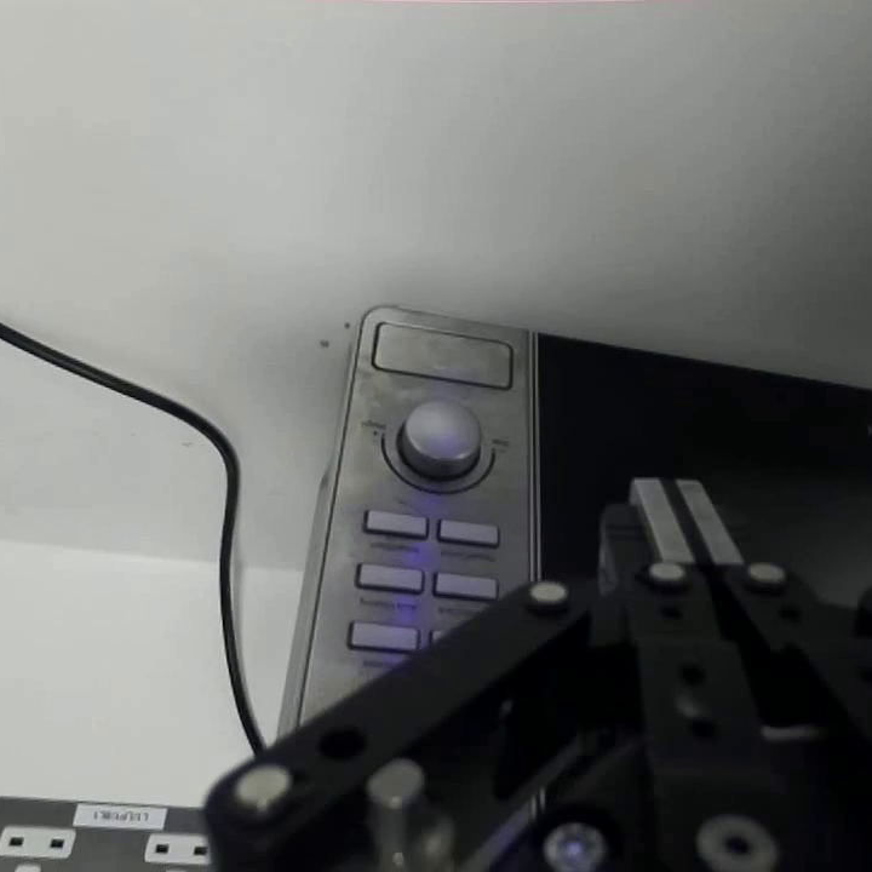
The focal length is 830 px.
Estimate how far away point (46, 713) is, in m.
0.522
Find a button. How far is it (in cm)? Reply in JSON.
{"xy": [397, 579], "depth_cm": 28.9}
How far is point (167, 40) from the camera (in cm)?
28.5
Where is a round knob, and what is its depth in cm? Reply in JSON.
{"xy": [440, 434], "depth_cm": 31.7}
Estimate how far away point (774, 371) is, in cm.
42.3
